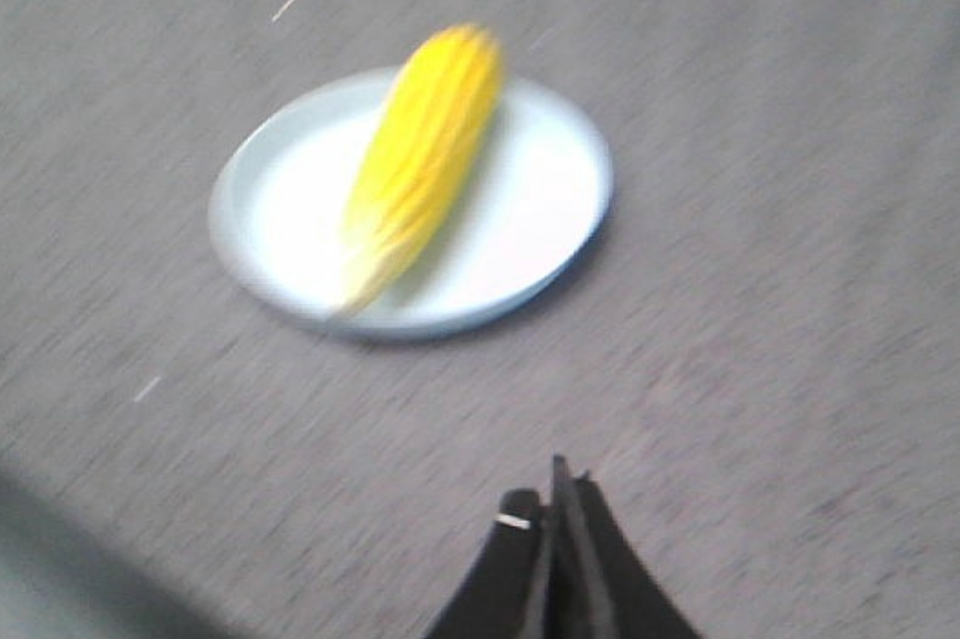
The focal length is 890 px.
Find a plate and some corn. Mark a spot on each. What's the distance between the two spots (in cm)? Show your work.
Plate: at (534, 199), depth ≈ 45.7 cm
Corn: at (441, 102), depth ≈ 43.5 cm
Difference in the image plane ≈ 6.3 cm
Depth difference = 45.7 - 43.5 = 2.2 cm
Straight-line distance = sqrt(difference in the image plane^2 + depth difference^2) = sqrt(6.3^2 + 2.2^2) = 6.7 cm
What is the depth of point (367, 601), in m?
0.311
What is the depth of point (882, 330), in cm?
40.6
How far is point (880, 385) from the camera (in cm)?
38.4
